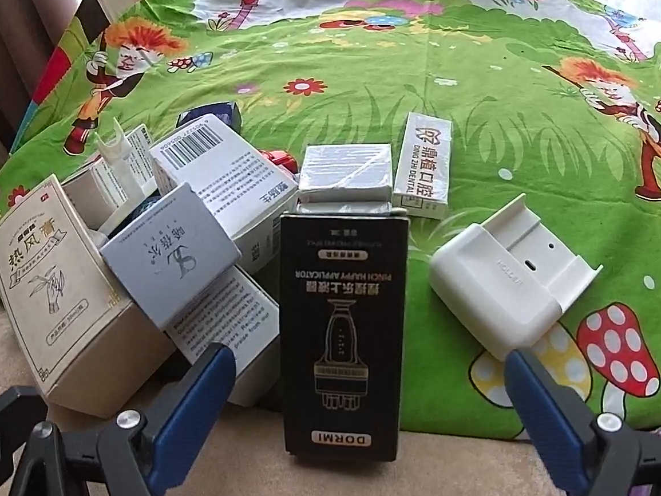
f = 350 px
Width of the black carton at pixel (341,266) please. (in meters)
0.037 meters
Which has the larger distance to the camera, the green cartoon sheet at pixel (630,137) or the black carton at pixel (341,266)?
The green cartoon sheet
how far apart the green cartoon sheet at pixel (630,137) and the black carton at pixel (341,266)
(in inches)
12.0 inches
